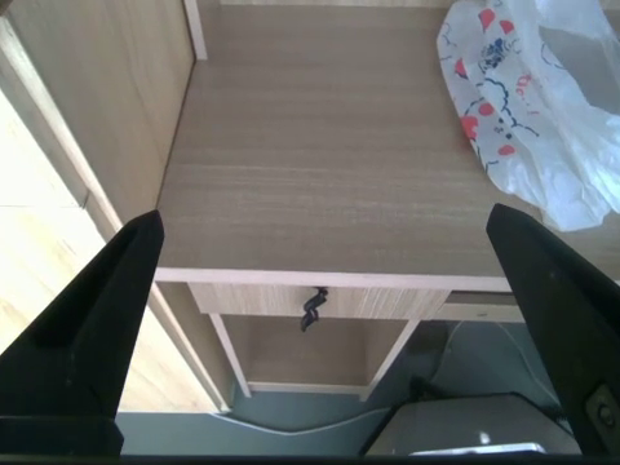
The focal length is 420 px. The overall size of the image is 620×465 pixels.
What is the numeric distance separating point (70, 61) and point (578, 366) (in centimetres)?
29.1

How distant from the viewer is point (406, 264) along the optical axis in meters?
0.403

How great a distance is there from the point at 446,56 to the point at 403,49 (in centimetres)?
7.2

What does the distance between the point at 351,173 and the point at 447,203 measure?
10.3 cm

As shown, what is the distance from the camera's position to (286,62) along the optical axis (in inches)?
22.40

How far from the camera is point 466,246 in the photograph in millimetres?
419

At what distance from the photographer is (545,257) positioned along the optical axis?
4.11 inches

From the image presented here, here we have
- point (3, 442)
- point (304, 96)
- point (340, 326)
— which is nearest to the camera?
point (3, 442)

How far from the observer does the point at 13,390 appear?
2.74 inches

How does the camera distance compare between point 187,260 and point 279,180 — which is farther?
point 279,180

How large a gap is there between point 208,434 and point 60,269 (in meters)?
0.721

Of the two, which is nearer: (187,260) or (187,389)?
(187,260)

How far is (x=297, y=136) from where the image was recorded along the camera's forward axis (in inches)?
19.38

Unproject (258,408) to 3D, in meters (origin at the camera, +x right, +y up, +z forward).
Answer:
(-0.118, -0.409, 0.975)

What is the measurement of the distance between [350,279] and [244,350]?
0.525m

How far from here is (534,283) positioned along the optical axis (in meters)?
0.109

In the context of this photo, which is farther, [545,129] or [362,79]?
[362,79]

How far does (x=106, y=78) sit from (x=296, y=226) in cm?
20.8

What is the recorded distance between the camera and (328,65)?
1.876 ft

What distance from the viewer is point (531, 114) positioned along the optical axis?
41.8cm

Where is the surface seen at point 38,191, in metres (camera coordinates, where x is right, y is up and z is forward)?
(-0.178, 0.027, 0.269)

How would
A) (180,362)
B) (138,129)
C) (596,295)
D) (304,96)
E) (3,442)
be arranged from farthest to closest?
1. (180,362)
2. (304,96)
3. (138,129)
4. (596,295)
5. (3,442)

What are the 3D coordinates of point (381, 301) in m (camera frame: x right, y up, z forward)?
(0.079, -0.077, 0.476)
